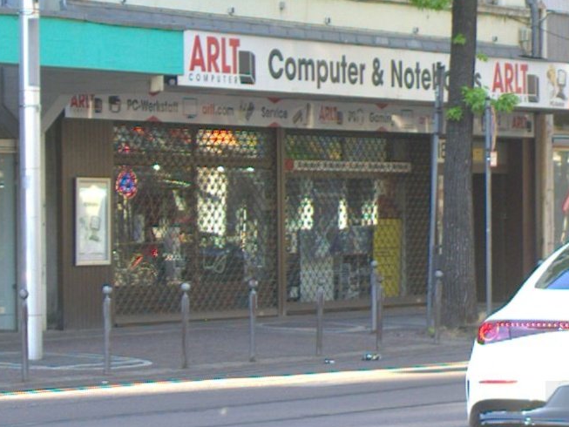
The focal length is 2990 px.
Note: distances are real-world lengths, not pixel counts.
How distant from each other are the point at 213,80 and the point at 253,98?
4259 millimetres

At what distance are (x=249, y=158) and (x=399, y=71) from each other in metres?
2.48

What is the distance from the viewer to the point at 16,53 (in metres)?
34.3

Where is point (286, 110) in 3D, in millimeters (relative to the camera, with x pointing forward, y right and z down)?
(43603, 21, -1495)

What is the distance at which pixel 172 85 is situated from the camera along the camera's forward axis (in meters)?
38.1

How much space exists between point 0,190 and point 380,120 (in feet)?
28.1

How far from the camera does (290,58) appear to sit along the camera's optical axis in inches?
1587

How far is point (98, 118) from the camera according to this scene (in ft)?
130

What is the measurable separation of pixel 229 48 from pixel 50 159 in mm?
6269

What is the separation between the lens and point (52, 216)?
3319 centimetres

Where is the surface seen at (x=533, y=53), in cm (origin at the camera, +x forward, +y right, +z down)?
(4661, 387, -247)

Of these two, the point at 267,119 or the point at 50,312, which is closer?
the point at 50,312

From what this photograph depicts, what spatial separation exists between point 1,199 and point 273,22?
668cm

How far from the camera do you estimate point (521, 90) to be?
46.2m

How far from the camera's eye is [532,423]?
15421mm

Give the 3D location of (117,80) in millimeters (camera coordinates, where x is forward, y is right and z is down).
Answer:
(38504, -2155, -1700)

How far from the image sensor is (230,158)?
4239cm

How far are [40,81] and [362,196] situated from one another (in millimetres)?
8464

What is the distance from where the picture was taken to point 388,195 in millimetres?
49649

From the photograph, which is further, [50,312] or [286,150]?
[286,150]
